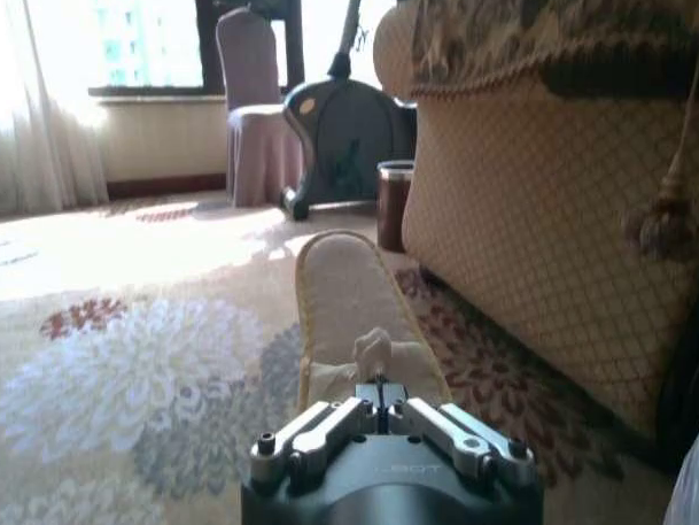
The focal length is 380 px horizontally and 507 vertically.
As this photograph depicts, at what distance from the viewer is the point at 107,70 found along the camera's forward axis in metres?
2.47

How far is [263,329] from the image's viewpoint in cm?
103.7

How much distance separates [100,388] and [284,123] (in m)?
1.65

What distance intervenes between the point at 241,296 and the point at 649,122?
1.06 meters

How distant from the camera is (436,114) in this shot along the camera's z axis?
112.0cm

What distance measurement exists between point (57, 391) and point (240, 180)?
1507 millimetres

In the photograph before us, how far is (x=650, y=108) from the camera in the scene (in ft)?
1.87

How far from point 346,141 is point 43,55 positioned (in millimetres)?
1765

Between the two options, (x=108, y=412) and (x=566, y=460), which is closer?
(x=566, y=460)

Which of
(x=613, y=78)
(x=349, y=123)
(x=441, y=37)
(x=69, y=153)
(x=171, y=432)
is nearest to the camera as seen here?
(x=613, y=78)

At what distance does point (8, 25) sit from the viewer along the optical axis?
6.898 feet

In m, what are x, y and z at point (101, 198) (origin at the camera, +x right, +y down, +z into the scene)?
(-1.562, -0.304, 2.395)

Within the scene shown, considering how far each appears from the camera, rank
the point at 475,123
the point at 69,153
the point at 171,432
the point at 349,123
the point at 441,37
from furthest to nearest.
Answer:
1. the point at 69,153
2. the point at 349,123
3. the point at 475,123
4. the point at 441,37
5. the point at 171,432

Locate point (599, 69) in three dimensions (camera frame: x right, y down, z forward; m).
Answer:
(0.338, -0.195, 0.495)

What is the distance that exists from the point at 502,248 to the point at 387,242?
680 mm

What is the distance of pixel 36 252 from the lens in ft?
5.25

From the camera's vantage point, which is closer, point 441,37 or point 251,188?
point 441,37

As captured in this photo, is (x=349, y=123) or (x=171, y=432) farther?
(x=349, y=123)

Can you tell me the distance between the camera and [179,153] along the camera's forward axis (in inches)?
101.32

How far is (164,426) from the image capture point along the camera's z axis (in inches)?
28.74

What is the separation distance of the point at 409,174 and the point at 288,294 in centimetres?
57.9

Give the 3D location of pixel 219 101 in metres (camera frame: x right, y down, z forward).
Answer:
(-0.892, -0.831, 2.609)

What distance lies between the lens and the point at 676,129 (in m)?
0.54
